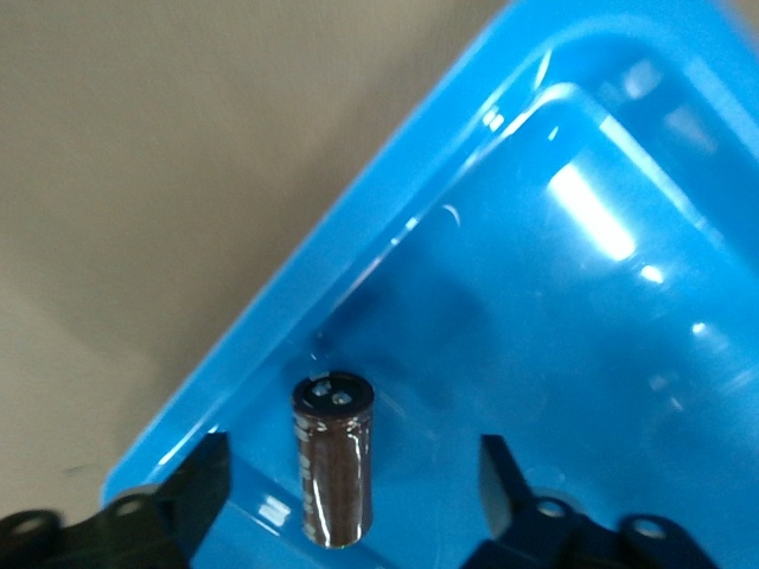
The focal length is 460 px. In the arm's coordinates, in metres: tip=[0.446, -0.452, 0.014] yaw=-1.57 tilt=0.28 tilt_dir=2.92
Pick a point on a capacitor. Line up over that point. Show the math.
Capacitor: at (333, 458)
Spot straight below the gripper: (354, 463)
Error right in the image ≈ -0.006 m
Error up in the image ≈ 0.005 m
Image right, in the arm's axes = (cos(yaw), sin(yaw)) = (cos(-1.57), sin(-1.57)) = (0.001, -1.000)
Image up, in the arm's axes = (-sin(yaw), cos(yaw)) = (1.000, 0.001)
Move = error right × image right + error up × image up = -0.006 × (0.001, -1.000) + 0.005 × (1.000, 0.001) = (0.005, 0.006) m
Target = tip + move = (0.446, -0.452) + (0.005, 0.006) = (0.451, -0.446) m
Distance to move = √(0.005² + 0.006²) = 0.008 m
Lined up before the move (within 0.02 m)? 0.008 < 0.02, so yes
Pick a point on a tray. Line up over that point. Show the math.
Tray: at (238, 357)
Spot straight below the gripper: (354, 463)
Error right in the image ≈ -0.032 m
Error up in the image ≈ 0.047 m
Image right, in the arm's axes = (cos(yaw), sin(yaw)) = (cos(-1.57), sin(-1.57)) = (0.001, -1.000)
Image up, in the arm's axes = (-sin(yaw), cos(yaw)) = (1.000, 0.001)
Move = error right × image right + error up × image up = -0.032 × (0.001, -1.000) + 0.047 × (1.000, 0.001) = (0.047, 0.032) m
Target = tip + move = (0.446, -0.452) + (0.047, 0.032) = (0.493, -0.420) m
Distance to move = √(0.047² + 0.032²) = 0.057 m
Lined up before the move (within 0.02 m)? 0.057 ≥ 0.02, so no
